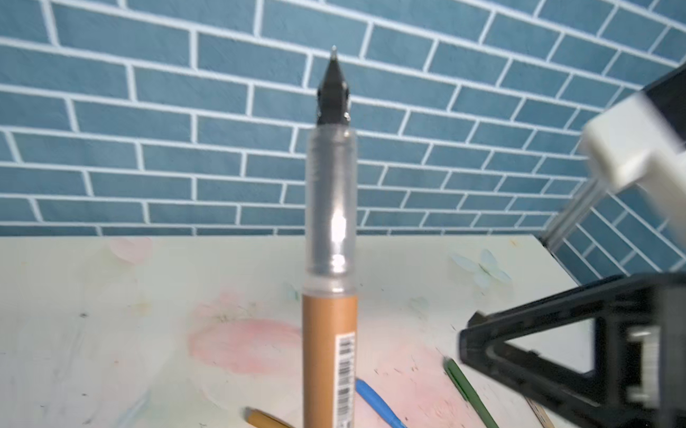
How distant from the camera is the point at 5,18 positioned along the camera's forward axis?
0.327 m

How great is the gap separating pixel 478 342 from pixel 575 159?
2.231ft

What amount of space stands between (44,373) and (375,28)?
49.0cm

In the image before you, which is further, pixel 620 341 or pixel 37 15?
pixel 37 15

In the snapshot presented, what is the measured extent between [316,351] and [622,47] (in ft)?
2.314

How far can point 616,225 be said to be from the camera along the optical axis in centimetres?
73.8

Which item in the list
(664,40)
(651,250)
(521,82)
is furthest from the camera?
(651,250)

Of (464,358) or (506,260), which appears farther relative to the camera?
(506,260)

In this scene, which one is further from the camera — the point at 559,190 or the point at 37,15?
the point at 559,190

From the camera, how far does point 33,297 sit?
0.373 meters

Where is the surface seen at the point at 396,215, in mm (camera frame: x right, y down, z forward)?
(93, 9, 646)

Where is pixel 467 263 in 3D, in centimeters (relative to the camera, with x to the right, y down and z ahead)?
(22.9, 9.1, 66.5)

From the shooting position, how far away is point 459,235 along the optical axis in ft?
2.380

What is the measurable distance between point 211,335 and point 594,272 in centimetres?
77.5

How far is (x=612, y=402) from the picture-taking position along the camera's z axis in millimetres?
128

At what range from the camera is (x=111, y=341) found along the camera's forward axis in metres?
0.362

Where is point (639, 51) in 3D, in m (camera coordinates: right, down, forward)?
(0.442, -0.219, 0.604)

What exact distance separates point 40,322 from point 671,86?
52.0 cm

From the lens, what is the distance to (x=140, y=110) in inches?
16.00

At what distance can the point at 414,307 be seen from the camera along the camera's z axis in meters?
0.536

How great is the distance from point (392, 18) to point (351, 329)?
1.446ft

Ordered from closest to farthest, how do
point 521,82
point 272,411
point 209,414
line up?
1. point 209,414
2. point 272,411
3. point 521,82

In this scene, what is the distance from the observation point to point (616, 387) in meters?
0.130
